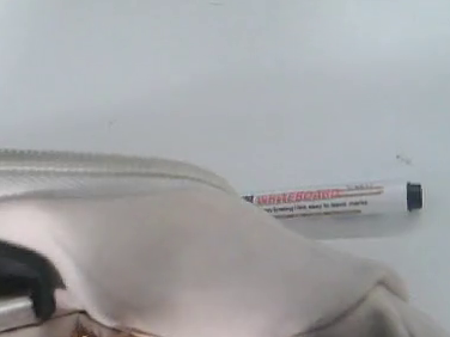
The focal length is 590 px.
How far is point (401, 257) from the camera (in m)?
0.279
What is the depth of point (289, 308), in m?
0.119
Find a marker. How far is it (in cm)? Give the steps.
Position in the image: (365, 198)
Edge pixels: (332, 185), (334, 215)
Span in the image = sqrt((334 - 332)^2 + (215 - 185)^2) = 30 px
Actual span: about 1.5 cm
Depth = focal length * actual span / span in the image = 590 * 1.5 / 30 = 29.5 cm
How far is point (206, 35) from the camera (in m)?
0.393
